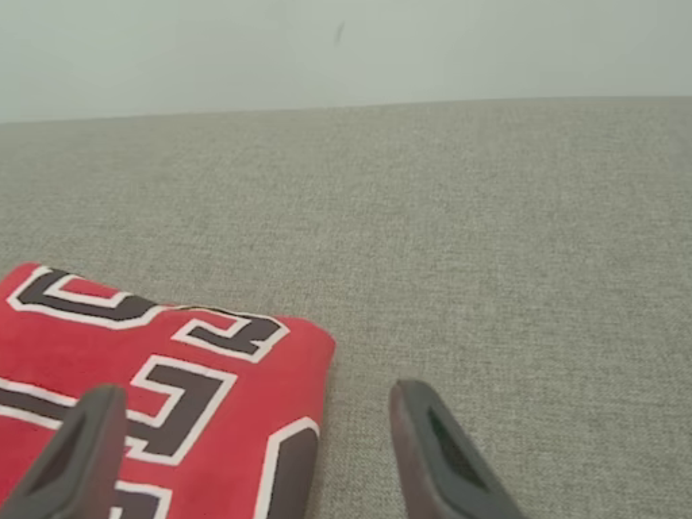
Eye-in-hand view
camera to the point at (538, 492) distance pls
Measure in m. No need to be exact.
Around 0.16 m.

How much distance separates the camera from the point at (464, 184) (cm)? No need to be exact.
30 cm.

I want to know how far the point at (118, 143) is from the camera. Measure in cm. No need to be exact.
About 34 cm.

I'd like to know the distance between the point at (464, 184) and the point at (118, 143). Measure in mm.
Looks like 173 mm.

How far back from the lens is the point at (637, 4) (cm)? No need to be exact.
Roughly 53 cm.

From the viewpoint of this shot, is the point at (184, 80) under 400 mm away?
Nope

